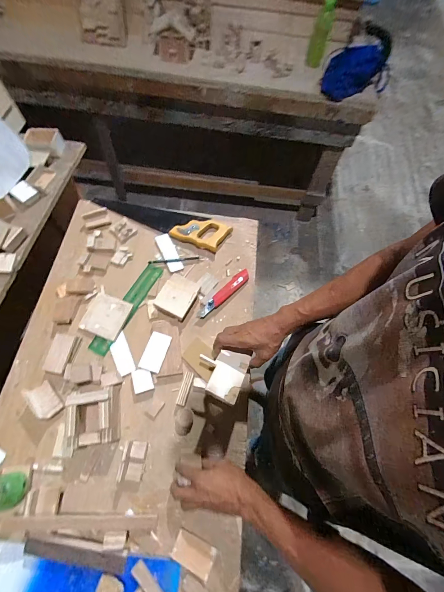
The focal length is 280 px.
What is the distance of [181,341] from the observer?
63.7 centimetres

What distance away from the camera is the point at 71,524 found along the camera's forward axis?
476mm

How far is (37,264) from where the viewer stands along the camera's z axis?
2.703 ft

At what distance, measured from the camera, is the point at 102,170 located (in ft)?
5.686

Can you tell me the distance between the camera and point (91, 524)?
1.585ft

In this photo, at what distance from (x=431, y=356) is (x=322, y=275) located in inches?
58.44

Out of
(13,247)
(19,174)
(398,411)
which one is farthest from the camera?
(19,174)

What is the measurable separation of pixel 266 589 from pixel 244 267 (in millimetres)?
1175

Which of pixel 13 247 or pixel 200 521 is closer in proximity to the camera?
pixel 200 521

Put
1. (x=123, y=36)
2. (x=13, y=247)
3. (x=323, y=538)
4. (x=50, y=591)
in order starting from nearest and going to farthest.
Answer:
1. (x=323, y=538)
2. (x=50, y=591)
3. (x=13, y=247)
4. (x=123, y=36)

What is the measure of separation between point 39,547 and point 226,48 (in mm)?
1800

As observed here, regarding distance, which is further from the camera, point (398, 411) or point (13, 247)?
point (13, 247)

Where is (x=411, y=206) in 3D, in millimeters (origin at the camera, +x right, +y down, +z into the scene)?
(1260, -596, 1857)

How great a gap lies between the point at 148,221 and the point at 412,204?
6.099ft

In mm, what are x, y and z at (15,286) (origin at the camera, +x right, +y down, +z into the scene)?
(-579, -27, 781)

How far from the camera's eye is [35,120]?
4.696 ft

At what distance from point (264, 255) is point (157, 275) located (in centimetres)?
108.5

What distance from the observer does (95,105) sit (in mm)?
1322

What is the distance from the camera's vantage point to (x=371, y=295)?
0.969 ft

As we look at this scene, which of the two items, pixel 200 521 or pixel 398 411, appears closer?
pixel 398 411

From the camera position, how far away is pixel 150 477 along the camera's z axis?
0.538m

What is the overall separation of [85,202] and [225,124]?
812mm

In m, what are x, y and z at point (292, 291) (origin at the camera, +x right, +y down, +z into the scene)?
(0.401, -0.028, 1.582)
